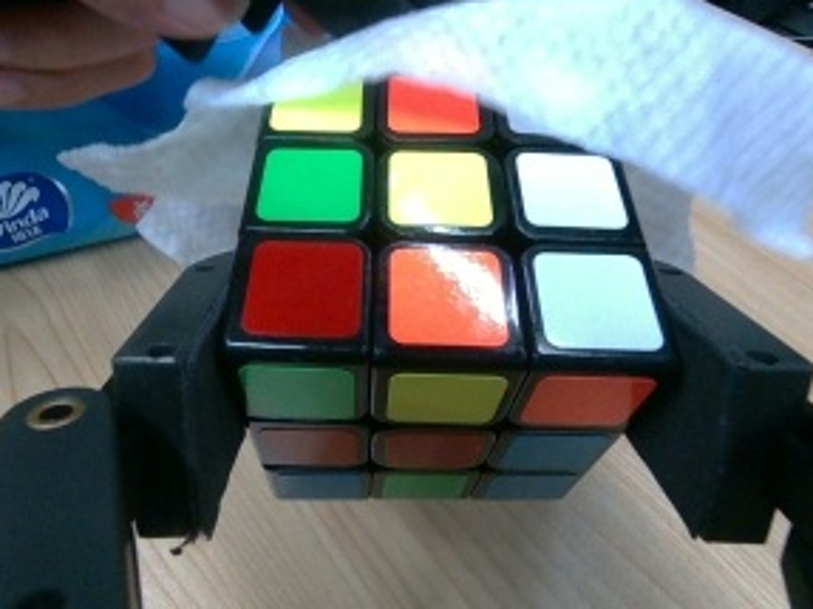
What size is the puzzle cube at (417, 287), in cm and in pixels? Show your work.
True size ≈ 4.8 cm
Endpoints: (233, 287), (655, 287)
Size in the image = 655 − 233 = 422 px
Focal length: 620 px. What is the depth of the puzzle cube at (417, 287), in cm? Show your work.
Depth = focal length × true size ÷ size in the image = 620 × 4.8 ÷ 422 = 7.1 cm
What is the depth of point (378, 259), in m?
0.072
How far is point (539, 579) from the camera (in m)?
0.170
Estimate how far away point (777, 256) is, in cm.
26.1
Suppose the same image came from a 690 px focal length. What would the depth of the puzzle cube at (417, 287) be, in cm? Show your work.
Depth = focal length × true size ÷ size in the image = 690 × 4.8 ÷ 422 = 7.8 cm
